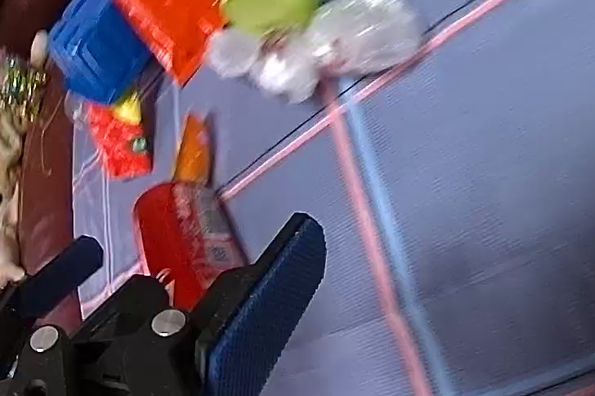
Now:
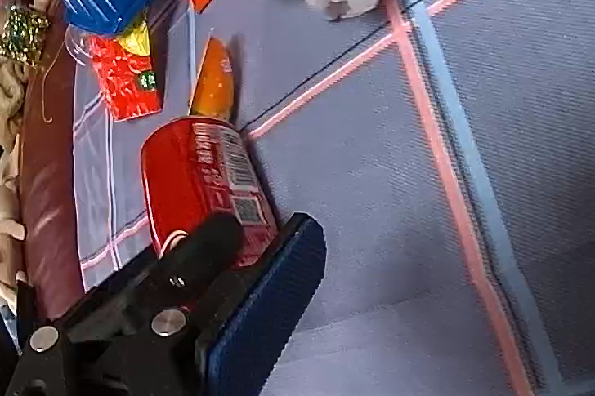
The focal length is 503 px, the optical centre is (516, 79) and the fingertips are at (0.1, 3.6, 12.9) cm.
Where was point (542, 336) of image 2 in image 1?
[439, 360]
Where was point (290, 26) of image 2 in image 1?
[254, 104]
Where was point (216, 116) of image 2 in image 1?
[194, 180]
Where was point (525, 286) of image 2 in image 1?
[426, 320]
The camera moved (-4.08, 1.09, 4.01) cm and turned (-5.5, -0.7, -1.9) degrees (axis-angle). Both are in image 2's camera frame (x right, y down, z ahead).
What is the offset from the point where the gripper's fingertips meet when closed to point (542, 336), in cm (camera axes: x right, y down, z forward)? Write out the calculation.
Match in image 1: (439, 360)
Lens distortion: too large to triangulate
Depth by eye ~ 14.9 cm
Right of the camera ~ 0.8 cm
Down from the camera ~ 8.4 cm
From the fingertips = (right, down, depth) - fingertips = (0.8, 8.4, 14.9) - (0.1, 3.6, 12.9) = (0.7, 4.8, 2.0) cm
Would the fingertips close on that exact spot? no
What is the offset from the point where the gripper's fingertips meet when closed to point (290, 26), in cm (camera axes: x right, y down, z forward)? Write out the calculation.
Match in image 1: (254, 104)
Lens distortion: too large to triangulate
Depth by eye ~ 23.9 cm
Right of the camera ~ -11.6 cm
Down from the camera ~ -2.7 cm
From the fingertips = (right, down, depth) - fingertips = (-11.6, -2.7, 23.9) - (0.1, 3.6, 12.9) = (-11.7, -6.3, 11.0) cm
Would the fingertips close on that exact spot? no
